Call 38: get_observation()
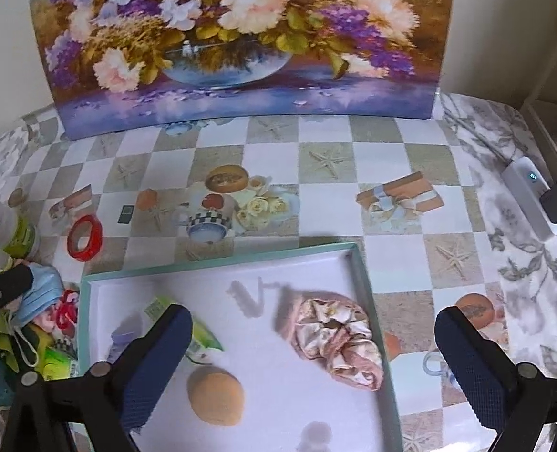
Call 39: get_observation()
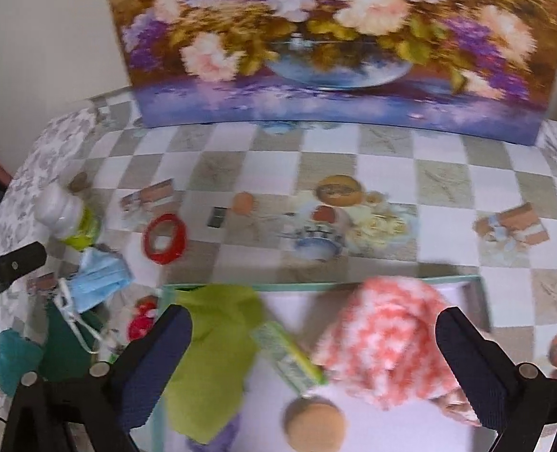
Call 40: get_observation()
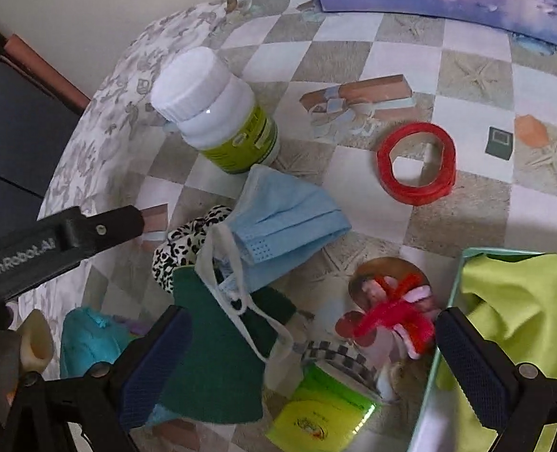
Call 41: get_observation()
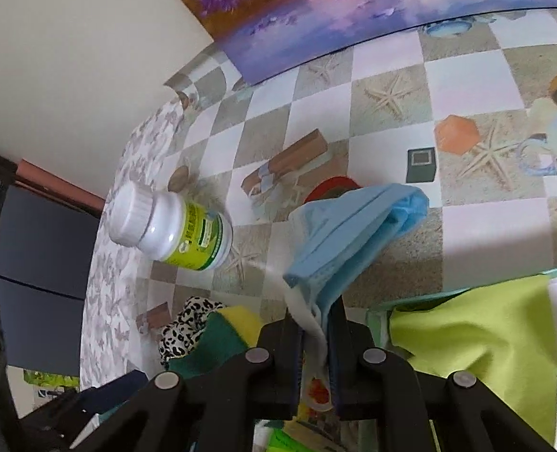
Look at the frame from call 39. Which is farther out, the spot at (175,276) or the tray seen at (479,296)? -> The spot at (175,276), it's more distant.
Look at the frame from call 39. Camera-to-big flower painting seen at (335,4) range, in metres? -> It's roughly 0.239 meters from the lens.
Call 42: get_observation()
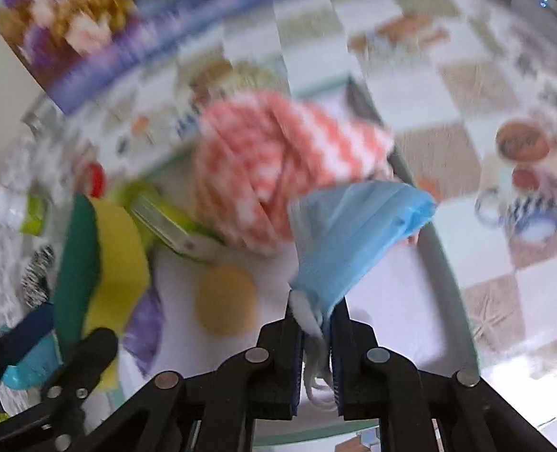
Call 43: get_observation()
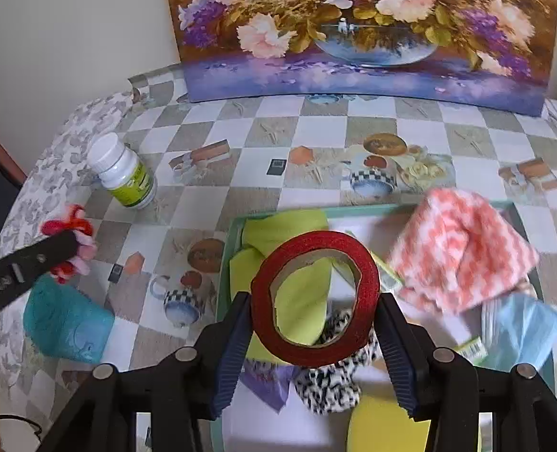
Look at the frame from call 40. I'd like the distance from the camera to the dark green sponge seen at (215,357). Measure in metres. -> 0.150 meters.
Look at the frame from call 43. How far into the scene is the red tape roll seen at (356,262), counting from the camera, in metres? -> 0.116 meters.
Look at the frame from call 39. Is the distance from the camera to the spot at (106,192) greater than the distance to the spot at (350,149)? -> Yes.
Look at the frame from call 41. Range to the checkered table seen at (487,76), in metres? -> Depth: 0.146 meters.
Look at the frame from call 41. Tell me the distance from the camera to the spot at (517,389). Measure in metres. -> Estimated at 0.081 meters.
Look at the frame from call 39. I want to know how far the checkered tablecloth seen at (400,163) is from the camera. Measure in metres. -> 0.301 meters from the camera.
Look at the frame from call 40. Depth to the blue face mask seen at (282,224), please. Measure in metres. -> Around 0.165 meters.
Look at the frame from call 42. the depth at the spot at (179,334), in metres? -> Depth: 0.225 meters.
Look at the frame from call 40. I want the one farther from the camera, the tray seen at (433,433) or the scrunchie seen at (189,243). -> It would be the scrunchie.
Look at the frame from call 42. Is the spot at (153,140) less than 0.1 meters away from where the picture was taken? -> No.
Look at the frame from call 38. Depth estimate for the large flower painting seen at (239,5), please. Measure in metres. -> The large flower painting seen at (239,5) sits about 0.264 meters away.
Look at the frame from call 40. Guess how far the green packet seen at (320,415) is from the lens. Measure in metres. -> Maybe 0.141 meters.
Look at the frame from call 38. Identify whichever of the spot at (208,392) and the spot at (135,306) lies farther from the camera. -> The spot at (135,306), I'd say.
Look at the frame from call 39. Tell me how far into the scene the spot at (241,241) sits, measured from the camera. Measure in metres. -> I'd say 0.301 meters.
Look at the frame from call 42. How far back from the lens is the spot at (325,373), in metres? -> Maybe 0.100 meters.
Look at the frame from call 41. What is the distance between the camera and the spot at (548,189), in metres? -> I'd say 0.109 meters.
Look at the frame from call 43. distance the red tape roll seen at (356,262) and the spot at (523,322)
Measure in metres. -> Roughly 0.178 meters in a straight line.
